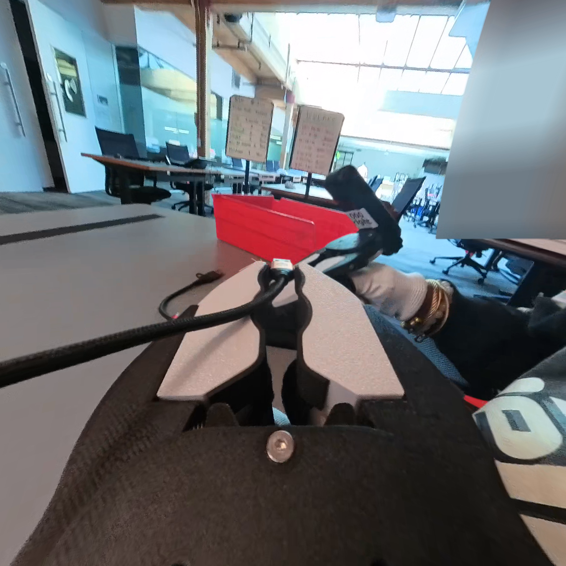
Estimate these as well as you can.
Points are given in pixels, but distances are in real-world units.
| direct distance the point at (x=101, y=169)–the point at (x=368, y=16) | 530 cm |
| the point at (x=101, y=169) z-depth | 444 cm |
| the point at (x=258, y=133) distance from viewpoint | 139 cm |
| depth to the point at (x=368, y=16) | 384 cm |
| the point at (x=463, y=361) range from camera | 29 cm |
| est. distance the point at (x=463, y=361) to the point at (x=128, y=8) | 643 cm |
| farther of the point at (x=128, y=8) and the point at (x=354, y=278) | The point at (x=128, y=8) |
